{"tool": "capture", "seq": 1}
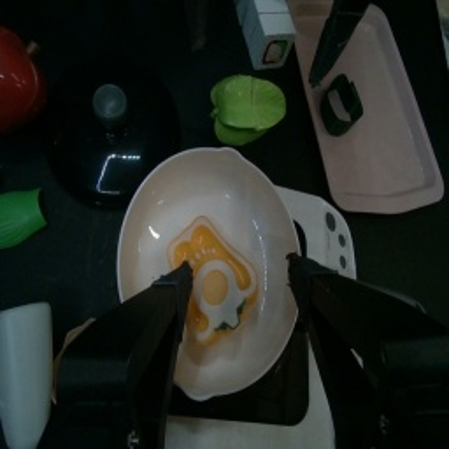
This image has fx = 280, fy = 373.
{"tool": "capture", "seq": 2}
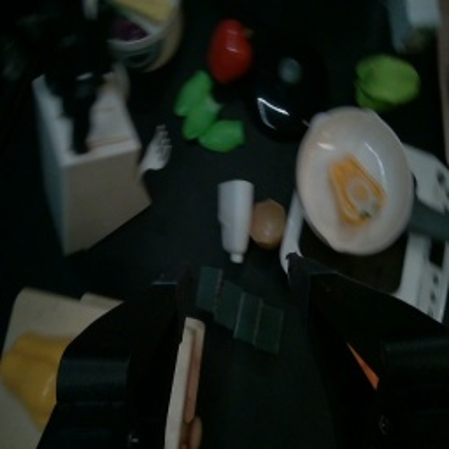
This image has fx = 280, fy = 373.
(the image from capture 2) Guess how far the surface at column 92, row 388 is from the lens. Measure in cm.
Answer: About 7.0 cm
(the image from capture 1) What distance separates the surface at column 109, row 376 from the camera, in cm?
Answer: About 7.0 cm
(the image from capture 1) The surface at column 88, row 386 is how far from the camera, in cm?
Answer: About 7.0 cm
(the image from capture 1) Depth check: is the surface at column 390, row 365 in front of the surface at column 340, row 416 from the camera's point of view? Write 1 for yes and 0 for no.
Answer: 1
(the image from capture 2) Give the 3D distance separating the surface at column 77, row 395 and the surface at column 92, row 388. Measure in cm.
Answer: About 0.4 cm
